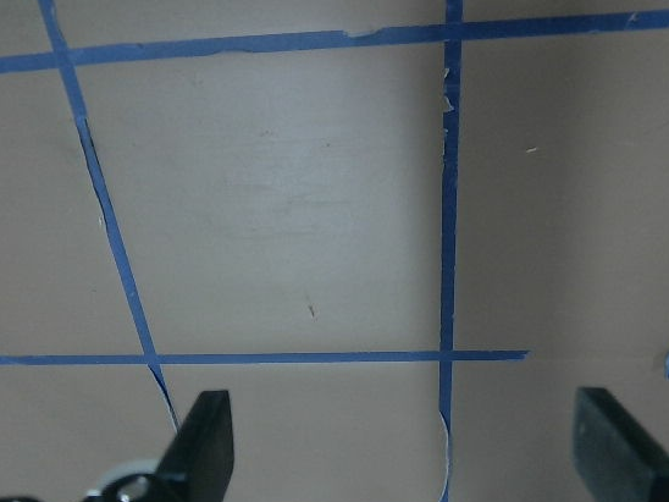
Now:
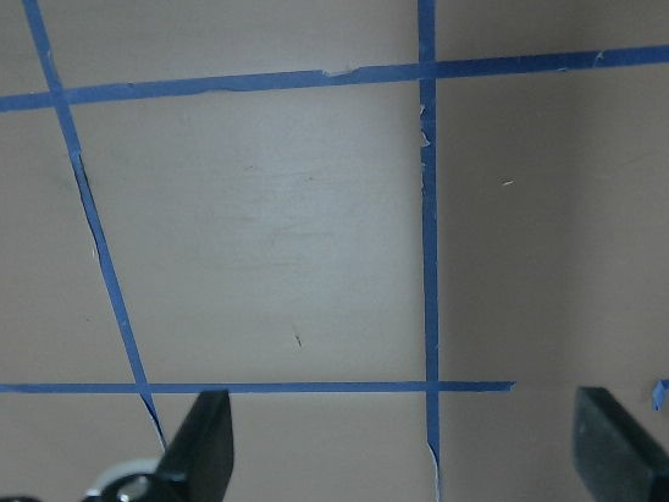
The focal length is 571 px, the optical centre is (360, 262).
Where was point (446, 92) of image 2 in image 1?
[472, 54]
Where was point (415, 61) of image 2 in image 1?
[441, 22]
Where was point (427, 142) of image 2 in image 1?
[451, 107]
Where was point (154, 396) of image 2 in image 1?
[163, 367]
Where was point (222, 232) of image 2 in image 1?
[236, 200]
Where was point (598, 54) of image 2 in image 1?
[631, 16]
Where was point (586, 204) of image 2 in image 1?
[610, 172]
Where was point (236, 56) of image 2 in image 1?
[252, 15]
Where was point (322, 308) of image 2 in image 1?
[337, 278]
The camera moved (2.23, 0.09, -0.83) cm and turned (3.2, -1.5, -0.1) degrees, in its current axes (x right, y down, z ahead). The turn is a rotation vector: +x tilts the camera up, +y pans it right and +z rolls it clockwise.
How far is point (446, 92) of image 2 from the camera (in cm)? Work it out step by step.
Match in image 1: (472, 54)
Lens distortion: small
Corrected for the turn = (472, 54) rotated by (-3.2, 1.5, 0.1) degrees = (486, 89)
Disparity in x = 486 − 446 = 40 px
Pixels from centre = 486 − 360 = 126 px
Depth = (focal length × move right − pixels from centre × move ahead) / disparity = (571 × 2.23 − 126 × (-0.83)) / 40 = (1273.33 − (-104.58)) / 40 = 1377.91 / 40 = 34.4 cm
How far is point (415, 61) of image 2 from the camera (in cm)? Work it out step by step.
Match in image 1: (441, 22)
Lens distortion: small
Corrected for the turn = (441, 22) rotated by (-3.2, 1.5, 0.1) degrees = (455, 58)
Disparity in x = 455 − 415 = 40 px
Pixels from centre = 455 − 360 = 95 px
Depth = (focal length × move right − pixels from centre × move ahead) / disparity = (571 × 2.23 − 95 × (-0.83)) / 40 = (1273.33 − (-78.85)) / 40 = 1352.18 / 40 = 33.8 cm
